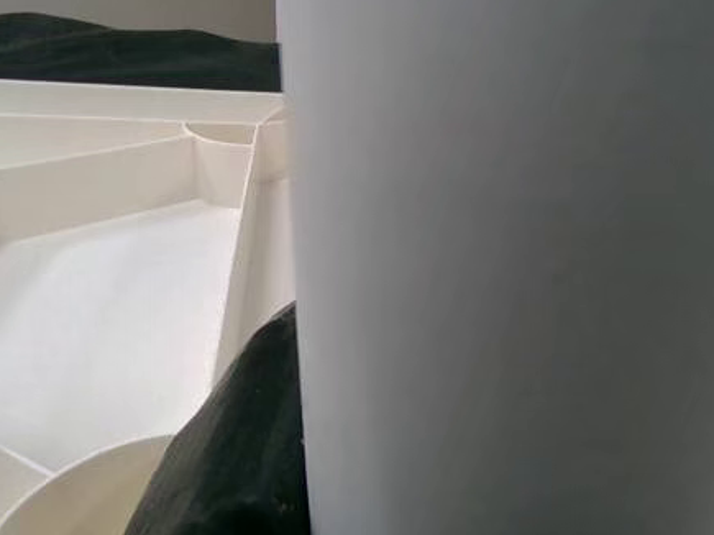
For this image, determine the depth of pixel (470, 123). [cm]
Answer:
about 4.8 centimeters
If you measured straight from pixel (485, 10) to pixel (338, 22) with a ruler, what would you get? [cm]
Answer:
about 1.3 centimeters
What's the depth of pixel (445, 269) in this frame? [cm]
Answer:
about 5.4 centimeters
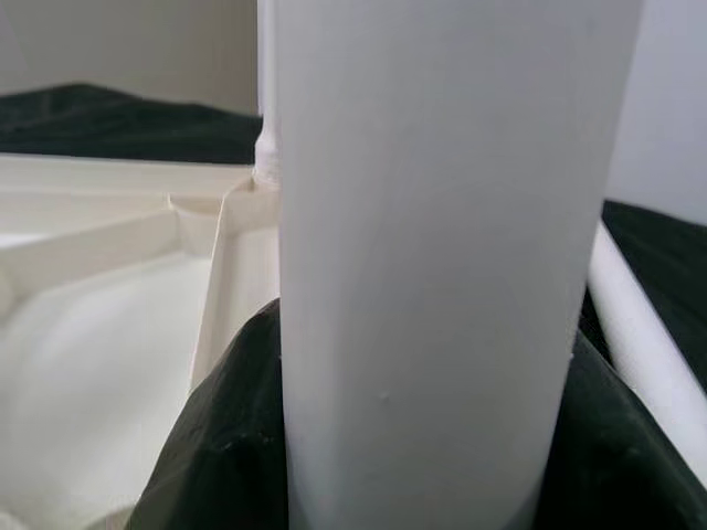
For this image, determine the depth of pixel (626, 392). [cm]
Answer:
about 6.2 centimeters
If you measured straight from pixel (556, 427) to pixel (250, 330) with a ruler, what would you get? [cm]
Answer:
about 4.7 centimeters
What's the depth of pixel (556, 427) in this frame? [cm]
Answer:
about 5.9 centimeters
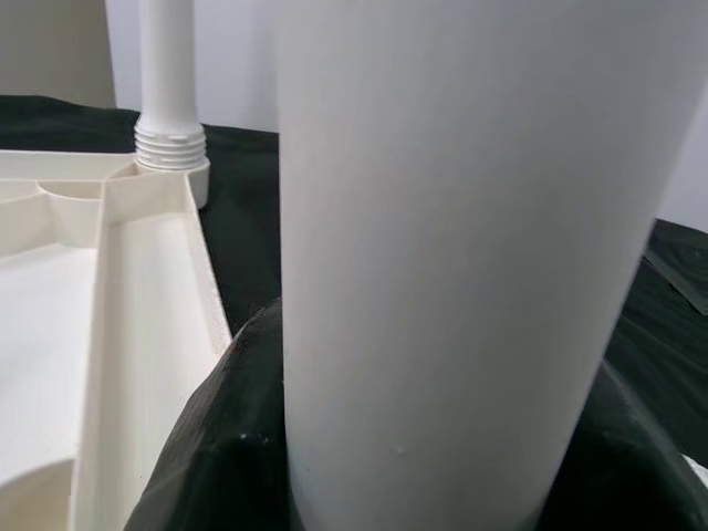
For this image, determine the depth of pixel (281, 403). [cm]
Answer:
about 6.0 centimeters
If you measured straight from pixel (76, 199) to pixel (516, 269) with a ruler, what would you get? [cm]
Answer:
about 36.9 centimeters
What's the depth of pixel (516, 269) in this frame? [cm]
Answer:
about 5.1 centimeters
